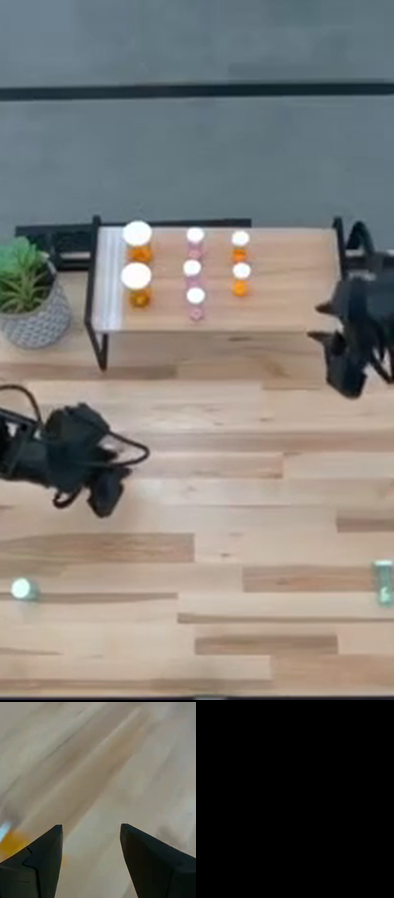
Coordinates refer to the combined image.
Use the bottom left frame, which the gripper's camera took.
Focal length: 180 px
- the small orange bottle at (11, 843) lateral side vs the fingertips: Left.
- TCP approach distance the small orange bottle at (11, 843): 46 mm.
- the small orange bottle at (11, 843) vertical alignment error from the tool axis, hand camera: Down 39 mm.
